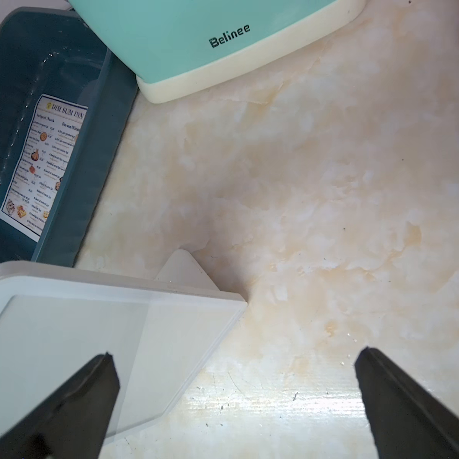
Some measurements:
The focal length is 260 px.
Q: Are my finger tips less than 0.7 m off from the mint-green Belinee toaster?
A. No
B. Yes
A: B
